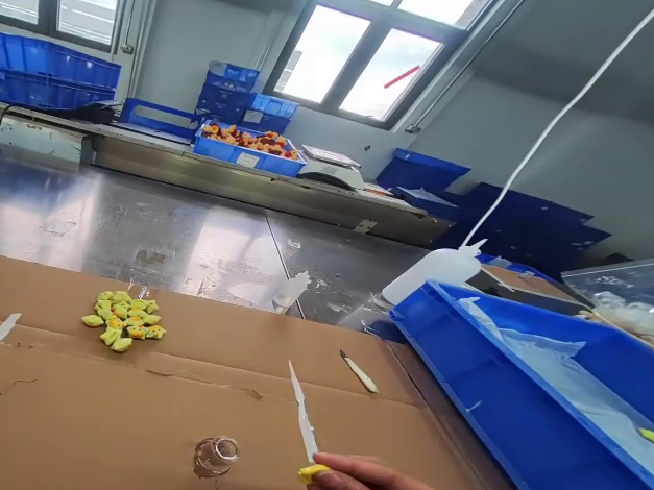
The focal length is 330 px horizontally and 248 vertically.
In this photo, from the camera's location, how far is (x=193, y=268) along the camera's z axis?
23.55 inches

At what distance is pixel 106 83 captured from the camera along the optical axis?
47.62 inches

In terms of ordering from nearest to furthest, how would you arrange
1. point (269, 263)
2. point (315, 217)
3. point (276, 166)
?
point (269, 263) < point (276, 166) < point (315, 217)

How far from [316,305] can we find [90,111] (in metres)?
1.22

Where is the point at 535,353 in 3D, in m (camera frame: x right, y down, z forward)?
(0.382, 0.297, 0.868)

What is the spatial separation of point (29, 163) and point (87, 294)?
101.2 cm

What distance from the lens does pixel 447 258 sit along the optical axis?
0.84 m

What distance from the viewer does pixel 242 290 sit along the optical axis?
600mm

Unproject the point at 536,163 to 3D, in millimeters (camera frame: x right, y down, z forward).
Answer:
(1442, -777, 3760)

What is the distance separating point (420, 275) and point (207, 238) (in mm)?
457

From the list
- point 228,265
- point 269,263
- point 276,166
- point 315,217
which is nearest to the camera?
point 228,265

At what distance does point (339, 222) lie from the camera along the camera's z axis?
1.58 metres

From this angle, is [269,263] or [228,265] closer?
[228,265]

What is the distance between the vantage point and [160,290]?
1.542 ft

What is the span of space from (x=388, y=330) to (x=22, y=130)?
130.6 cm

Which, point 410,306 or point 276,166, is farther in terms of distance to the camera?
point 276,166

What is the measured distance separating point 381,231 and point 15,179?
4.877ft

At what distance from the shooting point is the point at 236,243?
800mm

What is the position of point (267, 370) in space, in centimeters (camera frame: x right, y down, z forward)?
(-6.2, 21.4, 41.7)

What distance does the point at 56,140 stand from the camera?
0.92 m

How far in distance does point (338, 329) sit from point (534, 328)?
0.41 meters

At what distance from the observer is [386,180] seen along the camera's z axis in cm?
392.0

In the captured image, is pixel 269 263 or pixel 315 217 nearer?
pixel 269 263
